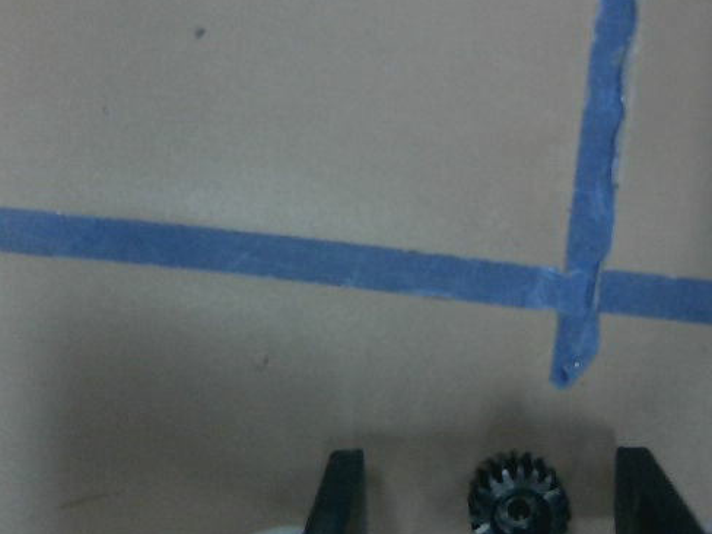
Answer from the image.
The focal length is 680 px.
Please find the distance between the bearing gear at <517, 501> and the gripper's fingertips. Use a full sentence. From the end effector fingertips to the bearing gear at <517, 501> it is 1.1 centimetres.
